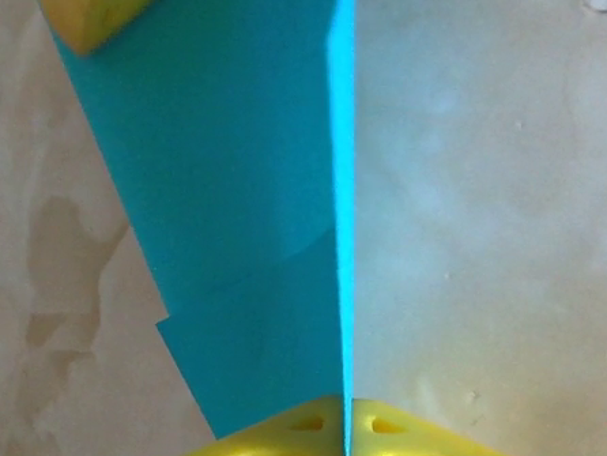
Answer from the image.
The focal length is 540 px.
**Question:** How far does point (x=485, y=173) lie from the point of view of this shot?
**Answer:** 0.092 metres

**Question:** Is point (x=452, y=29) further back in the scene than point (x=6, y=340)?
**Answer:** No

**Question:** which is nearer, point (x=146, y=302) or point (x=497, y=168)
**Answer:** Point (x=497, y=168)

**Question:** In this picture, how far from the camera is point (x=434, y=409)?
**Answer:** 0.099 metres

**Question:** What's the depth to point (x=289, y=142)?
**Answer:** 0.103 metres

